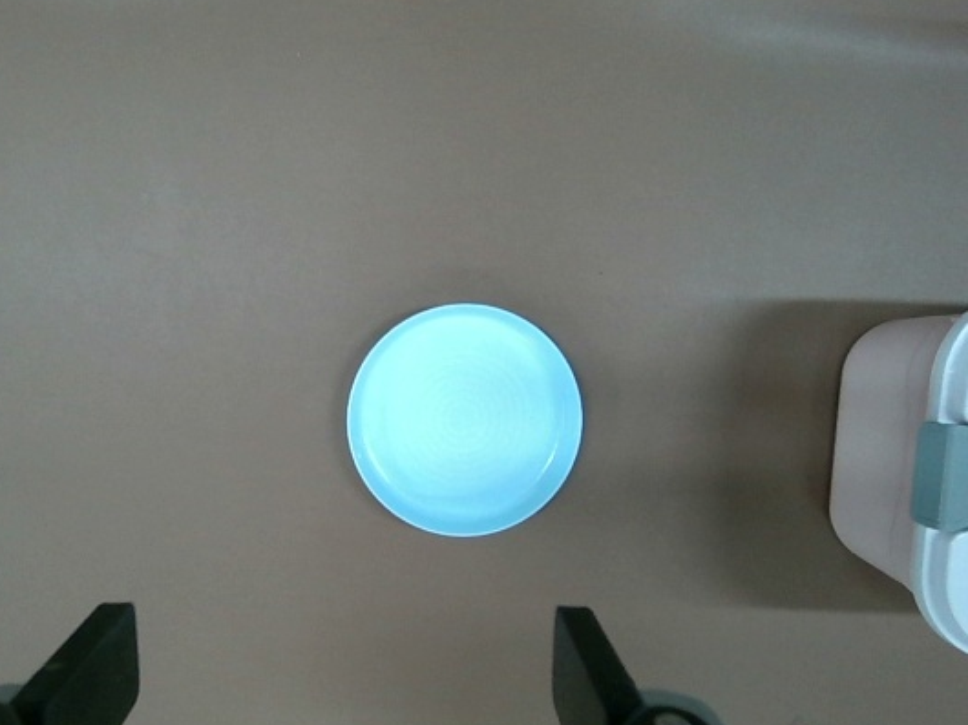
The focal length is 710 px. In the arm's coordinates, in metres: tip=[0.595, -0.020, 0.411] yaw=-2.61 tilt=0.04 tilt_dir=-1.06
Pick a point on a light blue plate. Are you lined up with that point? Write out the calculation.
Light blue plate: at (466, 402)
Spot straight below the gripper: (377, 429)
Error right in the picture ≈ 0.073 m
Error up in the picture ≈ 0.021 m
Picture right, in the arm's axes = (cos(yaw), sin(yaw)) = (cos(-2.61), sin(-2.61)) = (-0.862, -0.507)
Picture up, in the arm's axes = (-sin(yaw), cos(yaw)) = (0.507, -0.862)
Move = error right · picture right + error up · picture up = 0.073 · (-0.862, -0.507) + 0.021 · (0.507, -0.862) = (-0.052, -0.055) m
Target = tip + move = (0.595, -0.020) + (-0.052, -0.055) = (0.543, -0.075) m
Length of the move = √((-0.052)² + (-0.055)²) = 0.076 m
Lined up (within 0.02 m)? 0.076 ≥ 0.02, so no
